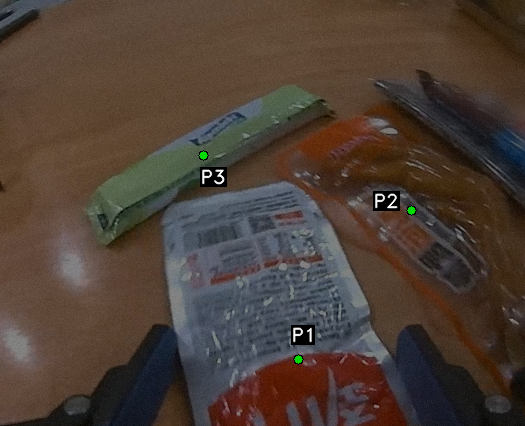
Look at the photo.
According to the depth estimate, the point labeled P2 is 15.2 centimeters from the camera.
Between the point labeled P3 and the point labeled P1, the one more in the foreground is the point labeled P1.
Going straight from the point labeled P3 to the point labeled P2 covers 9.8 centimeters.
